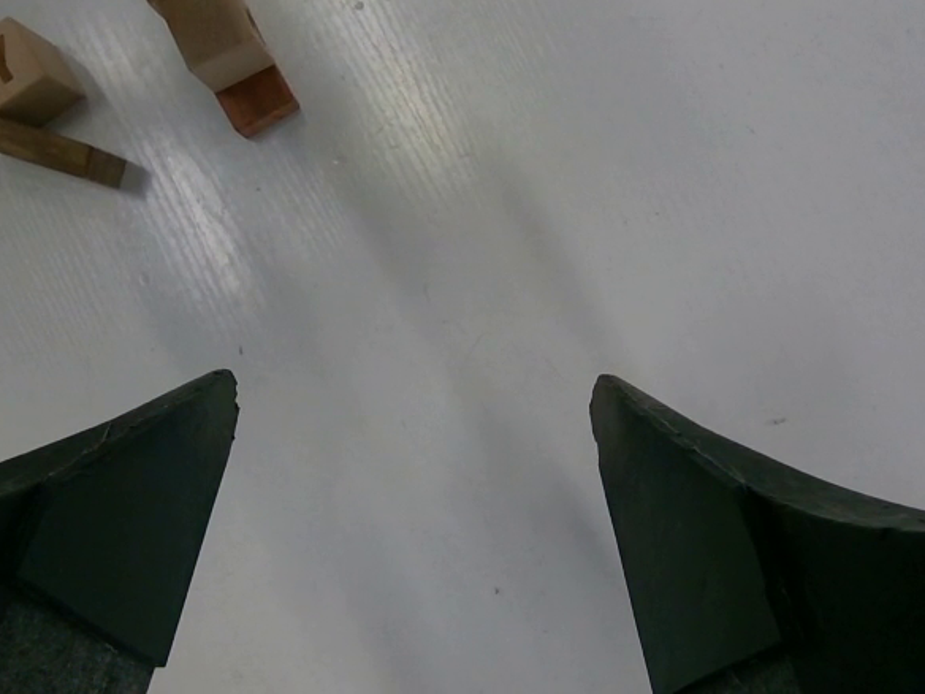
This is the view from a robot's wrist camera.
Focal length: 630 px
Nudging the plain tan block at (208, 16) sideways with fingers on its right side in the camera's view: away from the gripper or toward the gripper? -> Away from the gripper
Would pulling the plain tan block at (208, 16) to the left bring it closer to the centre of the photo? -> No
